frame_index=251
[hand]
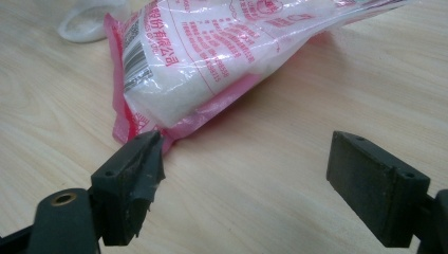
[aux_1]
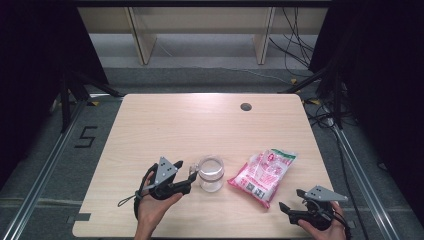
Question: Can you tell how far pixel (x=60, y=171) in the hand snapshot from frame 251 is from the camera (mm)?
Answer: 149 millimetres.

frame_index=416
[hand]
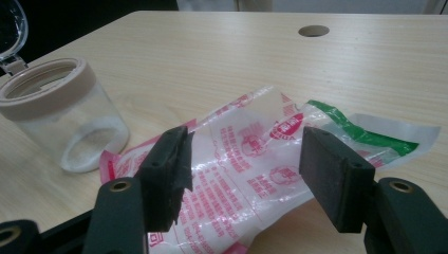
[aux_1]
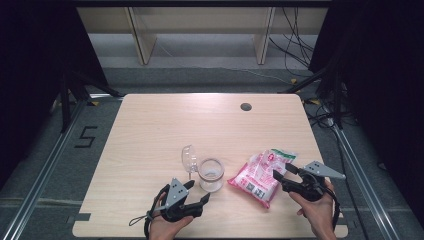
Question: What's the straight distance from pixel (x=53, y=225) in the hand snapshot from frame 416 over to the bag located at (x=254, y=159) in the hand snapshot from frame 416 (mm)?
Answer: 183 millimetres.

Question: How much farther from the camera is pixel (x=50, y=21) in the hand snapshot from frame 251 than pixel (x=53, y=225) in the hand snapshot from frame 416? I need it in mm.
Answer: 57 millimetres.

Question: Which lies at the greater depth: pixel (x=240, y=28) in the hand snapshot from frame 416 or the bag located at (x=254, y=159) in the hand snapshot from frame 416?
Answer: Pixel (x=240, y=28) in the hand snapshot from frame 416.

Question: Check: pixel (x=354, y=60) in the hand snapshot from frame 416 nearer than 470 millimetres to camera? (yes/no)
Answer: Yes.

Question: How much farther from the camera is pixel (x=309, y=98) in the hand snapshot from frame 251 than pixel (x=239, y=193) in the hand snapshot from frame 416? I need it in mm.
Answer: 29 millimetres.

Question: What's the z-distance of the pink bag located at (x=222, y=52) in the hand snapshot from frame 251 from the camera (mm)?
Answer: 123 millimetres.

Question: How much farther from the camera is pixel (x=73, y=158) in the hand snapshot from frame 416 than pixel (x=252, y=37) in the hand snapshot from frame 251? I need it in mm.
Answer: 93 millimetres.

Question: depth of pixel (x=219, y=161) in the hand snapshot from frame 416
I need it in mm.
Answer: 168 millimetres.

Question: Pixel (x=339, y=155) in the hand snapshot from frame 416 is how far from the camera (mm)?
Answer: 75 millimetres.

